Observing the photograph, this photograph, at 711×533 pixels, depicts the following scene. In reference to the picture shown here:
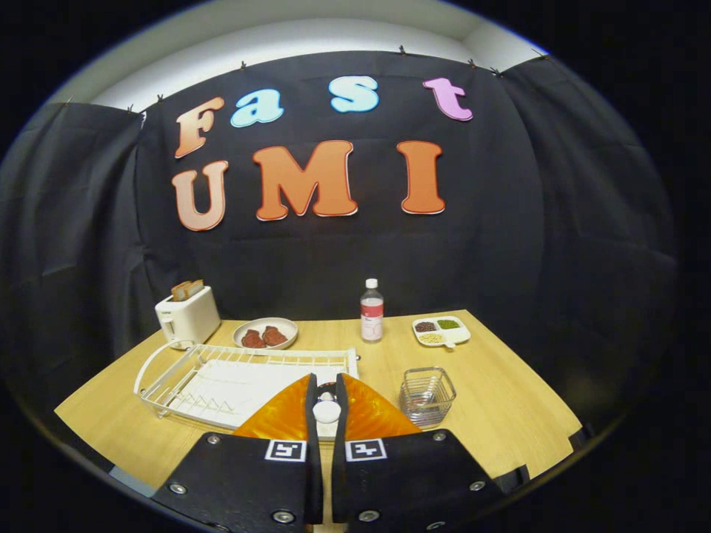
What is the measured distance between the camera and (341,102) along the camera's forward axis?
68.6 cm

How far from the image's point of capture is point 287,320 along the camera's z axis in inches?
27.26

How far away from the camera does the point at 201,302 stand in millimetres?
595

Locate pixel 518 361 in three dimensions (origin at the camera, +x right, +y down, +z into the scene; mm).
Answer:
(391, 241, 426)

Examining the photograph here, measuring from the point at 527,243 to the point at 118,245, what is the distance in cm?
162.1

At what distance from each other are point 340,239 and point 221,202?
1.513ft

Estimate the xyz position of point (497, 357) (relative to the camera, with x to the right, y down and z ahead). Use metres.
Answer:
(0.347, 0.238, 0.468)

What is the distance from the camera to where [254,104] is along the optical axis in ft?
2.217

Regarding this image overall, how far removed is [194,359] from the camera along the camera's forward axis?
46.5cm

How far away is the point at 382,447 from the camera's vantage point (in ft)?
0.200

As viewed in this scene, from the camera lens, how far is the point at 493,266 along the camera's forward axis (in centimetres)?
79.1

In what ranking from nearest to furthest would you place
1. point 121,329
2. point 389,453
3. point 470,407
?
point 389,453, point 470,407, point 121,329

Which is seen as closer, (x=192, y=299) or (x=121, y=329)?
(x=192, y=299)

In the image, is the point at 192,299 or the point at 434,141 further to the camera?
the point at 434,141

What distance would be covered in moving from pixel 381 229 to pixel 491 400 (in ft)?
2.090

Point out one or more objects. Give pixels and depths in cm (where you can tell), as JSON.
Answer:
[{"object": "white toaster", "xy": [187, 317], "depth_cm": 51.1}, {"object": "orange plate", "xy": [372, 414], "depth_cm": 9.1}, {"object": "small wire basket", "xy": [428, 396]}, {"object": "white wire dish rack", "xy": [192, 377]}, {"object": "bowl", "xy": [264, 333], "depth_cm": 62.8}, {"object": "clear bottle", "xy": [372, 310]}]

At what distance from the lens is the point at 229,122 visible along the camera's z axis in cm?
69.0

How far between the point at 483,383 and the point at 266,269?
75.7 centimetres
